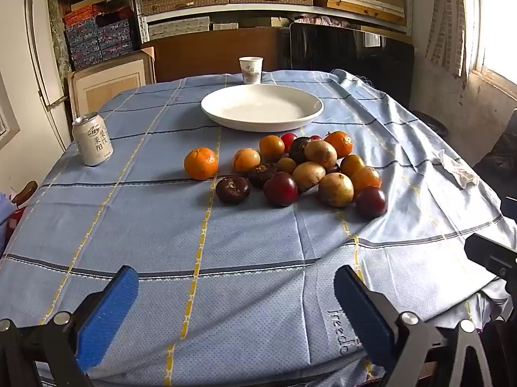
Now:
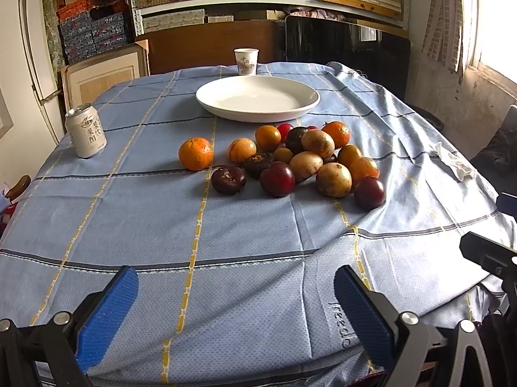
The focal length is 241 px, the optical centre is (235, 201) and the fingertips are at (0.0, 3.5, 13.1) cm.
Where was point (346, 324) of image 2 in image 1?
[344, 331]
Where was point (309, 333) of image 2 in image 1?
[308, 341]
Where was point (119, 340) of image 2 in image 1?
[123, 345]
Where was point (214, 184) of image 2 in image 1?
[219, 194]
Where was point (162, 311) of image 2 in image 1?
[165, 317]
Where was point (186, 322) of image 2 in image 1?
[189, 329]
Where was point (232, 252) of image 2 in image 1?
[234, 261]
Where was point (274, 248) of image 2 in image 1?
[276, 257]
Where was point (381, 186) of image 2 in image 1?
[382, 196]
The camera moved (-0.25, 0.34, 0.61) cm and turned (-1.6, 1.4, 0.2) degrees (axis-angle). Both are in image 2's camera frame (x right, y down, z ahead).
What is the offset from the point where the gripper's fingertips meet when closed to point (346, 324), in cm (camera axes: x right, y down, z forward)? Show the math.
Match in image 1: (344, 331)
Lens distortion: too large to triangulate
Depth by eye ≈ 14.4 cm
Right of the camera ≈ 8.0 cm
Down from the camera ≈ 8.9 cm
Offset = (right, down, depth) − fingertips = (8.0, 8.9, 14.4) − (0.0, 3.5, 13.1) = (8.0, 5.4, 1.3) cm
Would the fingertips close on that exact spot? no
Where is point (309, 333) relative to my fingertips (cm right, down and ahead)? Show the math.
Match in image 1: (308, 341)
Lens distortion: too large to triangulate
Depth by eye ≈ 14.4 cm
Right of the camera ≈ 5.2 cm
Down from the camera ≈ 9.2 cm
Offset = (right, down, depth) − fingertips = (5.2, 9.2, 14.4) − (0.0, 3.5, 13.1) = (5.2, 5.7, 1.3) cm
Would the fingertips close on that exact spot? no
